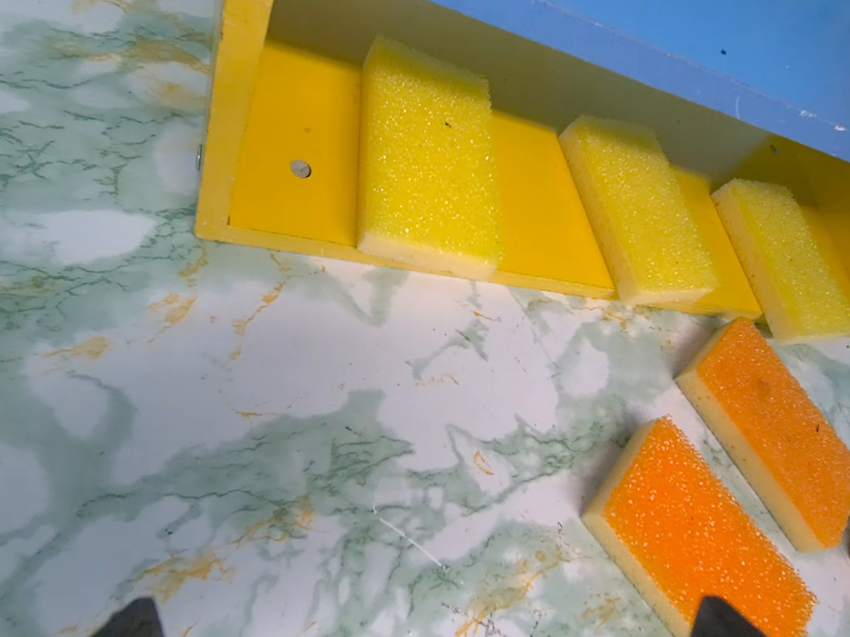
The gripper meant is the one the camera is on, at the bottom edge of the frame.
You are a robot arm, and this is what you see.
1. Relative to the gripper, how far over to the left or right is the yellow sponge located at [425, 155]?
Right by 5 mm
2. Is 120 mm more than the distance from the fingertips to the orange rectangular foam sponge located at [667, 521]? Write 1 for yes and 0 for no.
0
3. Find the distance between the yellow sponge located at [425, 155] and the camera.
269 mm
